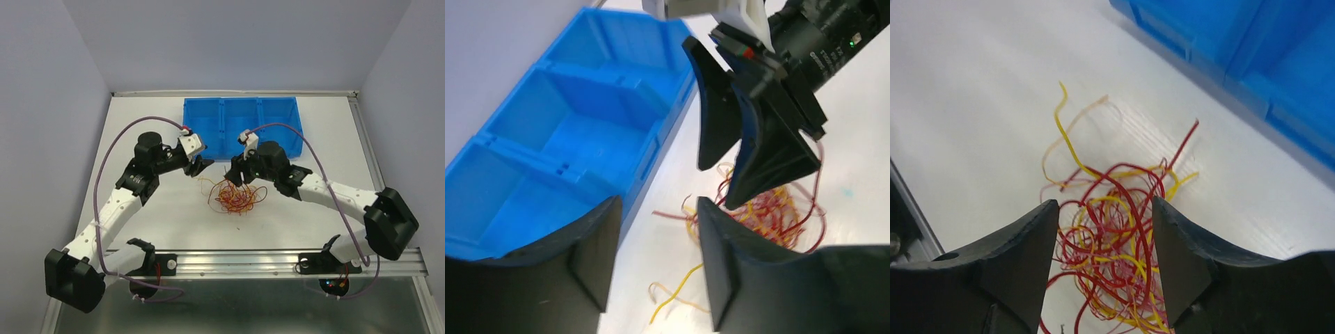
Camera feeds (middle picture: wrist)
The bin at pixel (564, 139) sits 410 mm from the gripper's fingertips.
